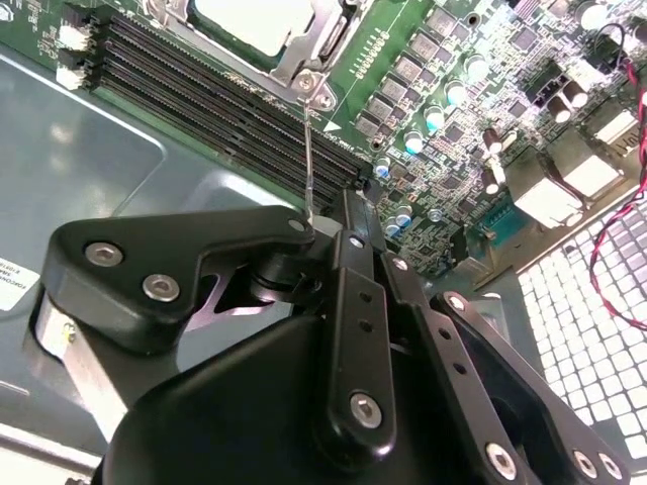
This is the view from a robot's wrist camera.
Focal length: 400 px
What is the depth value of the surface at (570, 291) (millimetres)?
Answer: 161mm.
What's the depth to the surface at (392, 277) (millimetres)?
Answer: 119mm.
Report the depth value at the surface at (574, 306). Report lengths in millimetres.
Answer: 156mm.
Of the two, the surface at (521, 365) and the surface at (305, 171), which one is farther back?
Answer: The surface at (305, 171).
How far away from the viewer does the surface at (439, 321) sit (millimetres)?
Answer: 100mm.
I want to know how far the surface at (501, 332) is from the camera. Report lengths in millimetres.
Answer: 176mm.
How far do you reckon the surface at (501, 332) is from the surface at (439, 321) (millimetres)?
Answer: 94mm.
